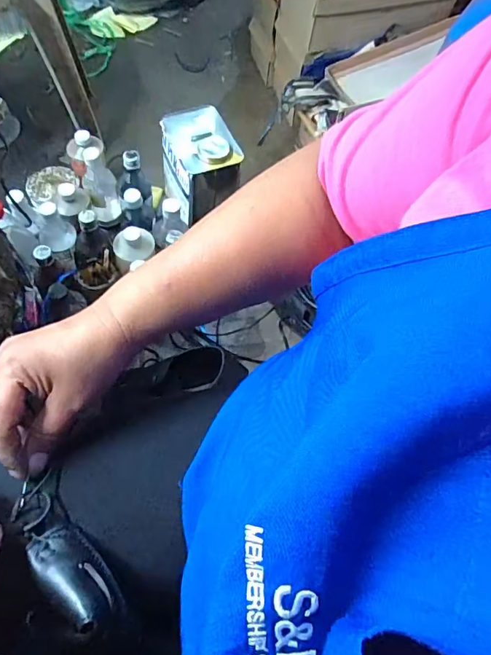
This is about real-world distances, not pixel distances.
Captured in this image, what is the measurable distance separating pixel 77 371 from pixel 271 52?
3.683ft

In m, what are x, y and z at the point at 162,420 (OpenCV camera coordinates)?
(-0.065, 0.069, 0.339)

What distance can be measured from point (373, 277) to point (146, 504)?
218 millimetres

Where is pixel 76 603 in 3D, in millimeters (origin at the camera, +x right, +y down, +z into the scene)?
(-94, 151, 246)

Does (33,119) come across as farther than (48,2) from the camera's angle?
Yes

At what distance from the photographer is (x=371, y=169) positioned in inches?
10.94

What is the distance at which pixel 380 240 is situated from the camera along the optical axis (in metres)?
0.20

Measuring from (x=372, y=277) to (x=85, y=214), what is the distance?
64.7 centimetres

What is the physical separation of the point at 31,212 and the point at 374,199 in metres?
0.69

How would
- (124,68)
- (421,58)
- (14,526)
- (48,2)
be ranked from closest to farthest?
1. (14,526)
2. (48,2)
3. (421,58)
4. (124,68)

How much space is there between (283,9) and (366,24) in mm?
198

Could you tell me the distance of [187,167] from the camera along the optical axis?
77.2cm

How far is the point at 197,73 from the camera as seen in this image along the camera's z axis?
4.108ft

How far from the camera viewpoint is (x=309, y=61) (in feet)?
3.25

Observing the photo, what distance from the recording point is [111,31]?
4.148 ft

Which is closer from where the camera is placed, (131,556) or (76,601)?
(76,601)

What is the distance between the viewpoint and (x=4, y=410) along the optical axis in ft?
0.90

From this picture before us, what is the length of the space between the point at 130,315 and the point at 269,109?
1.03 metres

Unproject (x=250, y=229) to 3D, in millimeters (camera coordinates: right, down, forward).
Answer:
(1, -68, 314)

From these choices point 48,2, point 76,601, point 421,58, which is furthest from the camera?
point 421,58

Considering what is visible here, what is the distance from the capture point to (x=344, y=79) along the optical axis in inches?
39.33

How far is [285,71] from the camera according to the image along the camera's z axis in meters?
1.13

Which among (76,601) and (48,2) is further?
(48,2)
